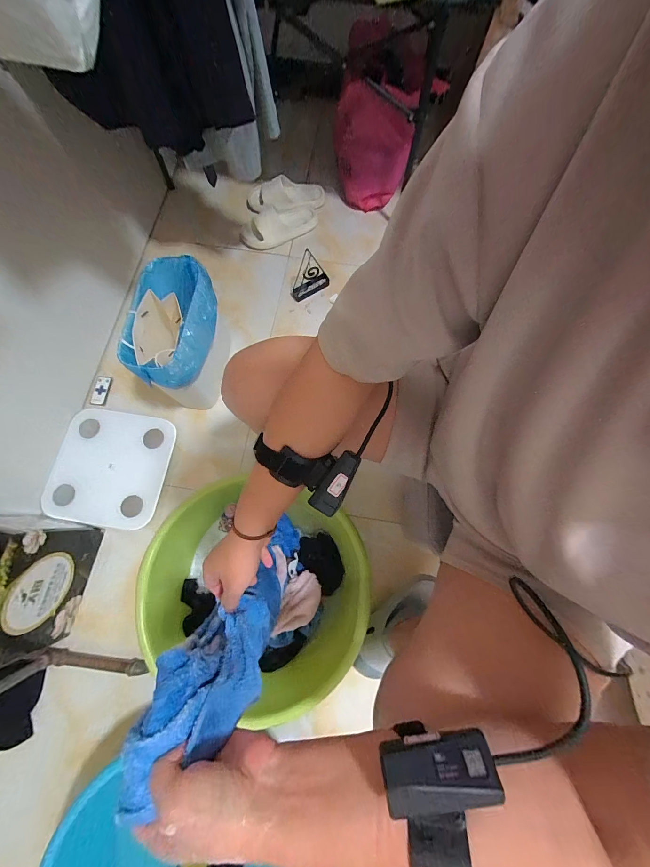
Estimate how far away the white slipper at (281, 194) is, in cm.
104.1
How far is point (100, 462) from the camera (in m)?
0.81
